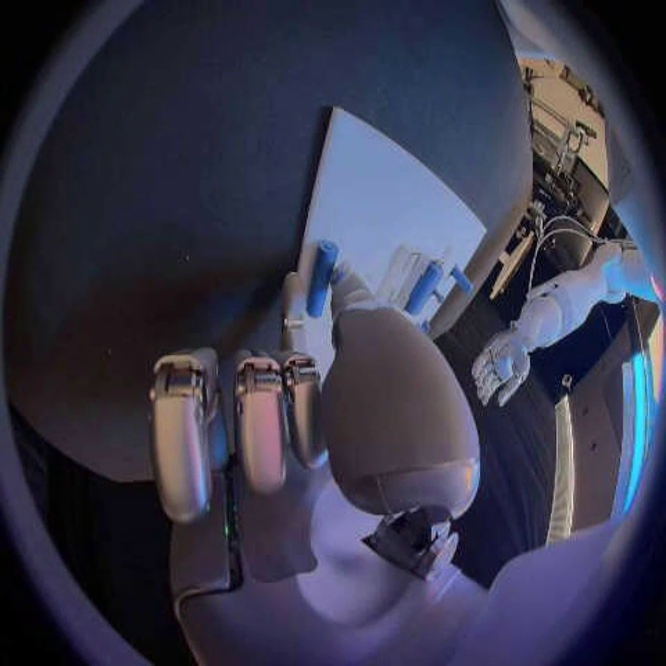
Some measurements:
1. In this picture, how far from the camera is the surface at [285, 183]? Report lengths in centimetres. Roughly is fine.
Around 9 centimetres.
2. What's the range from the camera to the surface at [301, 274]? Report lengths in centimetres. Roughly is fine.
Around 13 centimetres.
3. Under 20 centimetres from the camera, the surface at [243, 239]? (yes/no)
Yes.
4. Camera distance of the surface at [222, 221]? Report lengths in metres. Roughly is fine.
Around 0.08 metres.
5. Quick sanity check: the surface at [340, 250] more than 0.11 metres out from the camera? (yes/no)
Yes.
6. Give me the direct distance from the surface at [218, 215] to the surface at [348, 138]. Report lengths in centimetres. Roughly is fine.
Around 8 centimetres.
